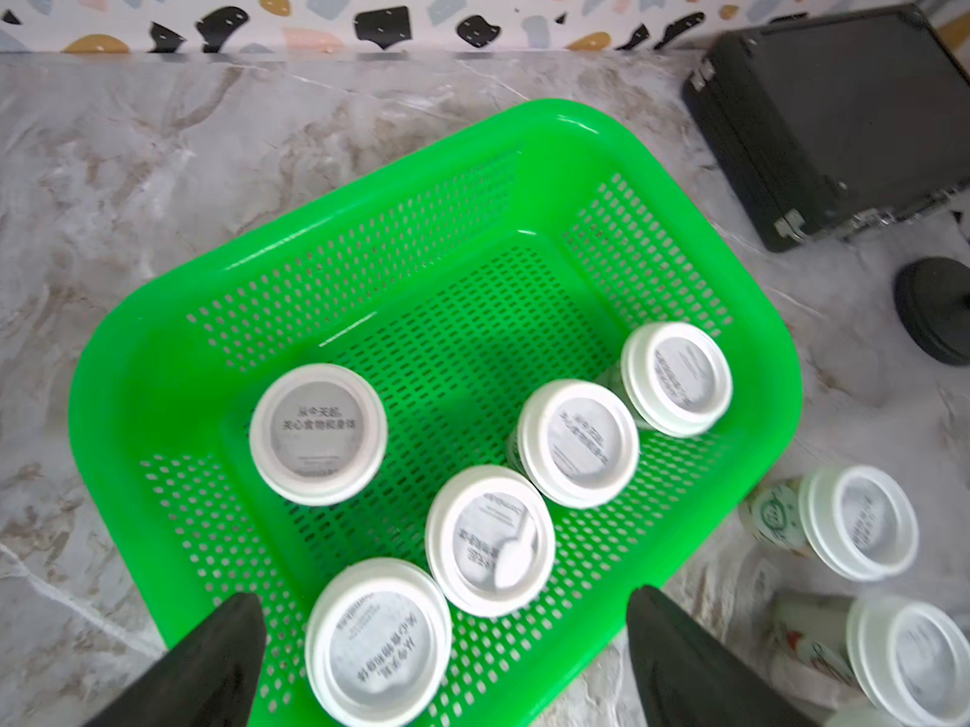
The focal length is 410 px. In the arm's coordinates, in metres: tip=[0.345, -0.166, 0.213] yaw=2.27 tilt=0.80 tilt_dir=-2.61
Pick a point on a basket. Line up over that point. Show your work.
Basket: at (120, 403)
Spot straight below the gripper: (402, 562)
Gap right in the image ≈ -0.139 m
Gap up in the image ≈ 0.070 m
Image right, in the arm's axes = (cos(yaw), sin(yaw)) = (cos(2.27), sin(2.27)) = (-0.644, 0.765)
Image up, in the arm's axes = (-sin(yaw), cos(yaw)) = (-0.765, -0.644)
Move = gap right × image right + gap up × image up = -0.139 × (-0.644, 0.765) + 0.070 × (-0.765, -0.644) = (0.036, -0.151) m
Target = tip + move = (0.345, -0.166) + (0.036, -0.151) = (0.381, -0.317) m
Length of the move = √(0.036² + (-0.151)²) = 0.155 m
Lined up to begin with (within 0.02 m)? 0.155 ≥ 0.02, so no
